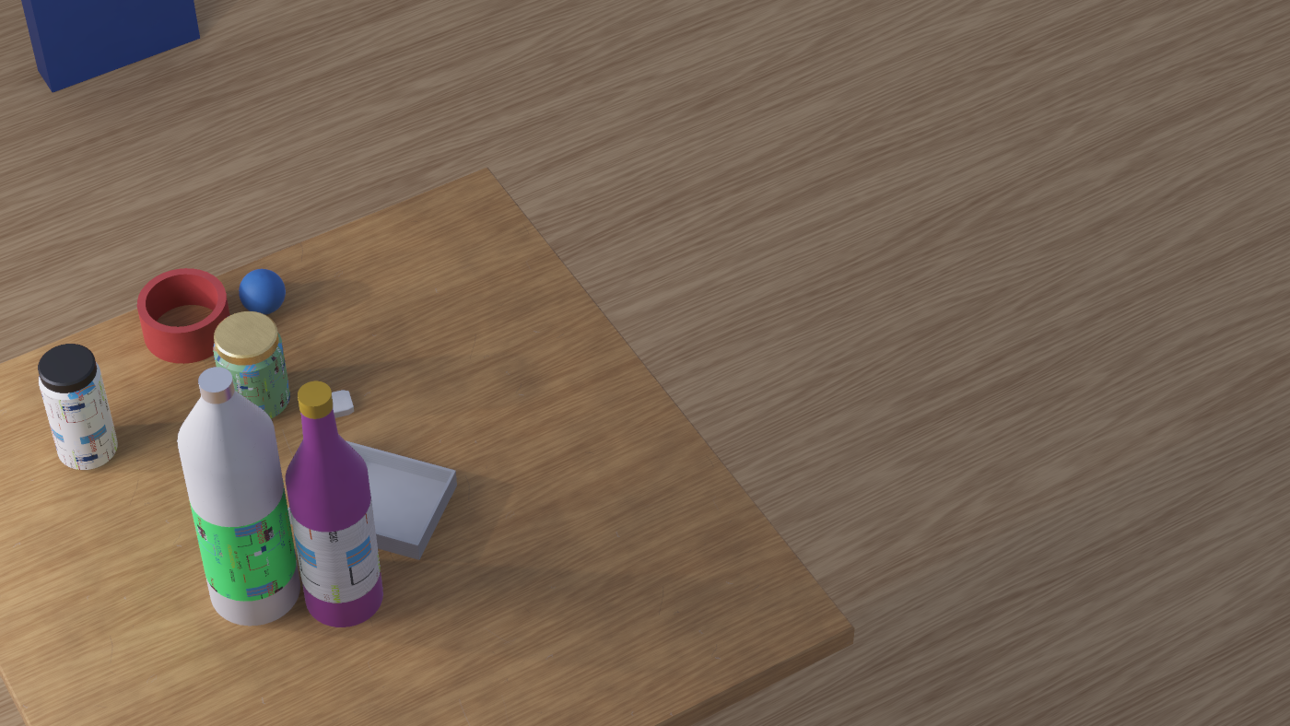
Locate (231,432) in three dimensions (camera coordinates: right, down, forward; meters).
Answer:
(-0.369, 0.062, 2.261)

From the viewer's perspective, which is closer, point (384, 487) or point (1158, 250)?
point (384, 487)

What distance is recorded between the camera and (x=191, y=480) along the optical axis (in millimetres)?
2301

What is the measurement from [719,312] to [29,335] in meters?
1.000

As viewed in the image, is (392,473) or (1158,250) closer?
(392,473)

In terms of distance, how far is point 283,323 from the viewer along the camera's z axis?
8.891 ft

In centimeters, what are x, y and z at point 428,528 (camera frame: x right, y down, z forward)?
(-21.4, 16.3, 250.1)

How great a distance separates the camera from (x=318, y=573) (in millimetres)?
2385

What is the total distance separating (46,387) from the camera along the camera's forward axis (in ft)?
8.156

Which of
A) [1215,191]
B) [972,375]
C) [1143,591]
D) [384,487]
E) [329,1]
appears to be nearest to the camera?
[384,487]

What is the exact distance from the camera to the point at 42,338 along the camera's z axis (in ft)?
12.014

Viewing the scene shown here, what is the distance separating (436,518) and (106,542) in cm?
32.8

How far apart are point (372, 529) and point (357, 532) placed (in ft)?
0.105

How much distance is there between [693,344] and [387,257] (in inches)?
37.49

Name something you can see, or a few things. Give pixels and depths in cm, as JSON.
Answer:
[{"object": "jar", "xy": [76, 406], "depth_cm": 249.7}, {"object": "bottle", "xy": [239, 504], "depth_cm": 230.8}]

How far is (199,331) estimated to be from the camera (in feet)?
8.671

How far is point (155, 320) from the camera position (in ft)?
8.886

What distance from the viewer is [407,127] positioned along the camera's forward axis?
395.8 cm
